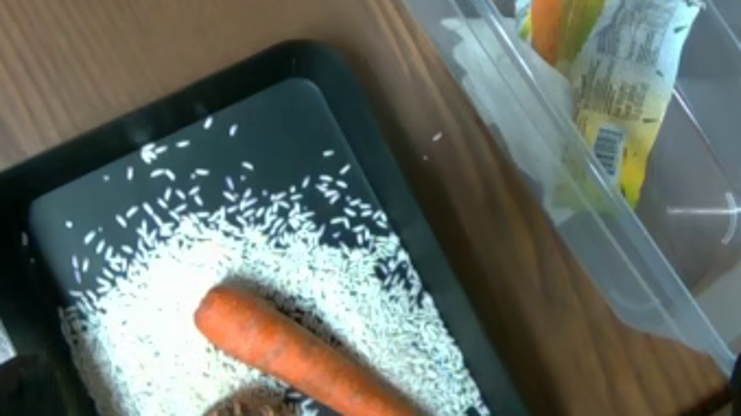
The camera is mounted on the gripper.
Input: Looking at the gripper, is the black tray near (296, 73) off to its left or its right?
Output: Left.
Input: In which lateral direction, left or right, does the carrot near (243, 322) sit relative to the gripper?
Output: Left.
